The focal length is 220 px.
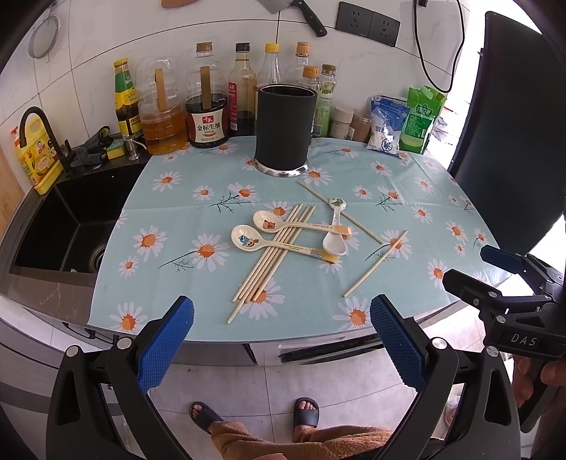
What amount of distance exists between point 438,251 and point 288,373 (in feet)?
3.03

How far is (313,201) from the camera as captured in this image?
1.260 ft

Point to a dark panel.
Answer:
(513,141)

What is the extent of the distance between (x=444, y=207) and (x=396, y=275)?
0.28 metres

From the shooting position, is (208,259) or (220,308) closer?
(220,308)

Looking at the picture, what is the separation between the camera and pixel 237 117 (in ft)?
1.51

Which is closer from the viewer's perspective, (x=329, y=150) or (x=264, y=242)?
(x=264, y=242)

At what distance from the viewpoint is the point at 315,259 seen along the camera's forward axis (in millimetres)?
309

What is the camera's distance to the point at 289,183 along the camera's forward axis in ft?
1.34

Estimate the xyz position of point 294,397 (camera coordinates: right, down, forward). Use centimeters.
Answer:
(5.2, 78.5, 86.0)

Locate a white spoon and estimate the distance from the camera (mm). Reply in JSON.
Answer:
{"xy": [334, 242], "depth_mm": 324}

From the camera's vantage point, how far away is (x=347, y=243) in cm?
33.3

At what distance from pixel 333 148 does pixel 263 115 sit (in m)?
0.24

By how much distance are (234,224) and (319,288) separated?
0.531 feet

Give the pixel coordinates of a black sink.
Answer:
(71, 226)

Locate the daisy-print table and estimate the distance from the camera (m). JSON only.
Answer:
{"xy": [177, 212], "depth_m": 0.341}

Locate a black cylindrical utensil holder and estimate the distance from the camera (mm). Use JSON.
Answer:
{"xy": [284, 130], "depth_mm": 348}

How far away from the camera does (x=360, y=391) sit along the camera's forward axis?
2.899 feet

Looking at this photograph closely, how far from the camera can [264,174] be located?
0.42m

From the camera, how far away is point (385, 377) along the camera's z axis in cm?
92.9

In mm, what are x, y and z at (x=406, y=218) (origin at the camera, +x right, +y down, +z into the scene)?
(243, -37, 385)

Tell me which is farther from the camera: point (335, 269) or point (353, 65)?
point (353, 65)
